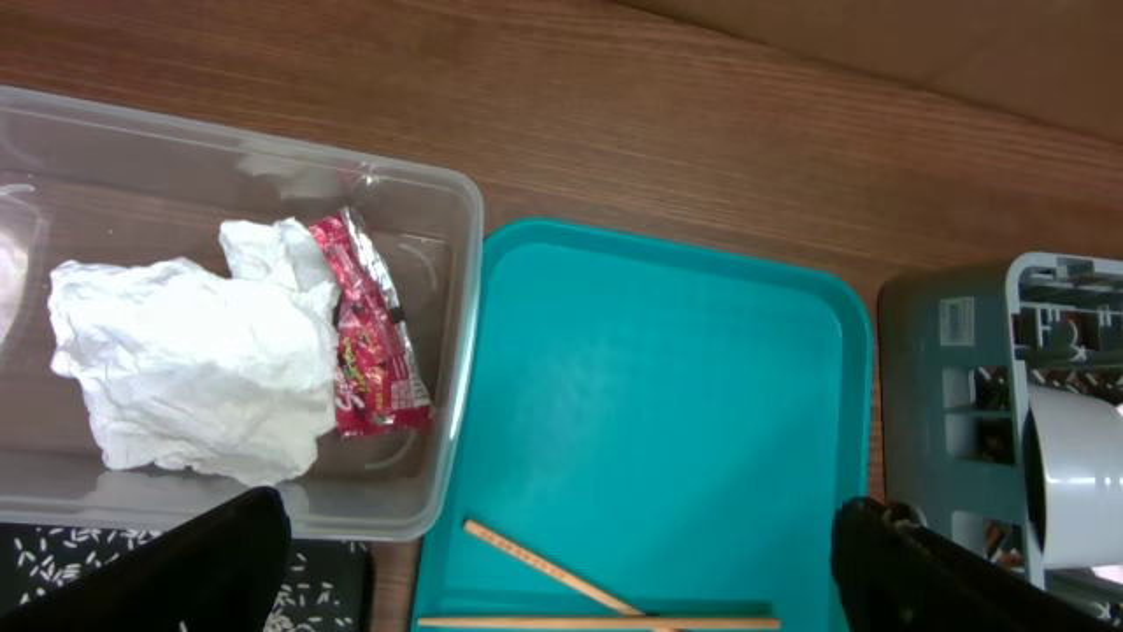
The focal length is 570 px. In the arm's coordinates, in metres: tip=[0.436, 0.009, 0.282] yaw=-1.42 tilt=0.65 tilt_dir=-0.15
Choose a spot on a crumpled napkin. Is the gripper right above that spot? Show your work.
Crumpled napkin: pixel (185, 359)
Spot straight below the gripper: (463, 436)
Offset right in the image ≈ -0.163 m
Offset up in the image ≈ 0.044 m
Image right, in the arm's axes = (cos(yaw), sin(yaw)) = (cos(-1.42), sin(-1.42)) = (0.150, -0.989)
Image up, in the arm's axes = (-sin(yaw), cos(yaw)) = (0.989, 0.150)
Move = offset right × image right + offset up × image up = -0.163 × (0.150, -0.989) + 0.044 × (0.989, 0.150) = (0.019, 0.168) m
Goal = tip + move = (0.436, 0.009) + (0.019, 0.168) = (0.455, 0.177) m
Length of the move = √(0.019² + 0.168²) = 0.169 m
Lined up (within 0.02 m)? 0.169 ≥ 0.02, so no
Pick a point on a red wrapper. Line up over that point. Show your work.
Red wrapper: pixel (365, 334)
Spot straight below the gripper: (463, 436)
Offset right in the image ≈ -0.062 m
Offset up in the image ≈ 0.062 m
Image right, in the arm's axes = (cos(yaw), sin(yaw)) = (cos(-1.42), sin(-1.42)) = (0.150, -0.989)
Image up, in the arm's axes = (-sin(yaw), cos(yaw)) = (0.989, 0.150)
Move = offset right × image right + offset up × image up = -0.062 × (0.150, -0.989) + 0.062 × (0.989, 0.150) = (0.052, 0.071) m
Goal = tip + move = (0.436, 0.009) + (0.052, 0.071) = (0.488, 0.080) m
Length of the move = √(0.052² + 0.071²) = 0.088 m
Lined up before the move (within 0.02 m)? 0.088 ≥ 0.02, so no
